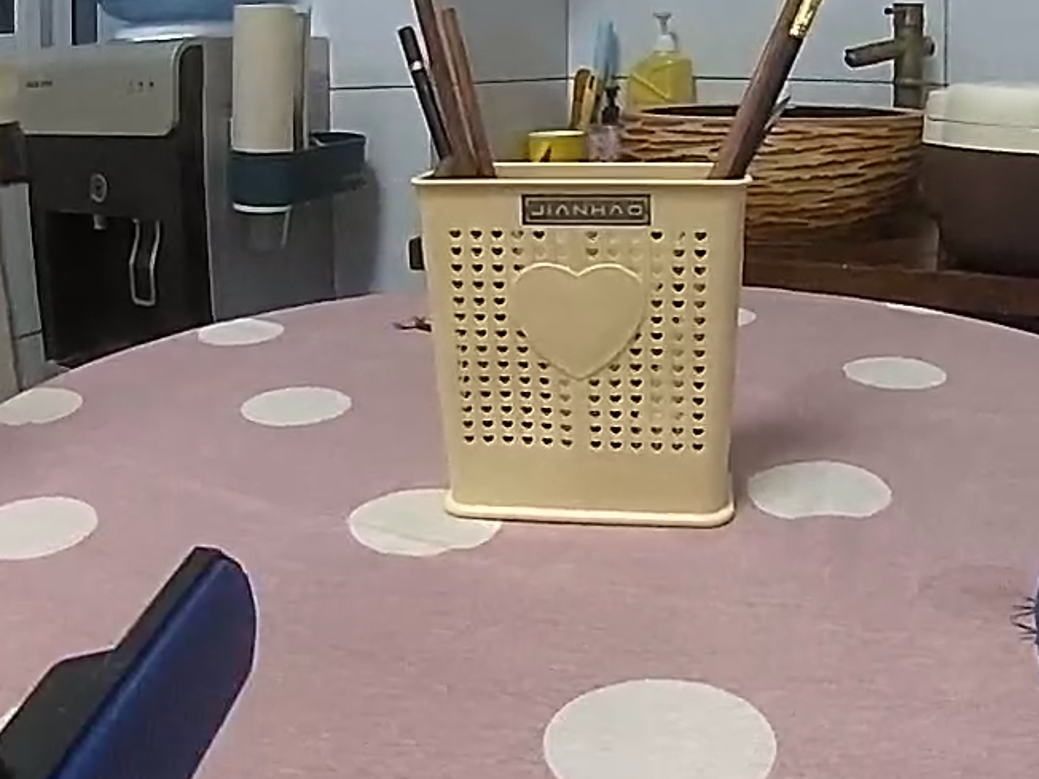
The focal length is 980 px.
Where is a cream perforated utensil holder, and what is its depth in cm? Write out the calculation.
Location: (584, 290)
Edge pixels: (435, 344), (735, 344)
Apparent span = 735 - 435 = 300 px
True span ~ 13.0 cm
Distance = focal length * true span / apparent span = 980 * 13.0 / 300 = 42.5 cm
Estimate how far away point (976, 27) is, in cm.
132.9
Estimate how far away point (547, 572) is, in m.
0.388
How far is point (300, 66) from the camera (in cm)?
102.9
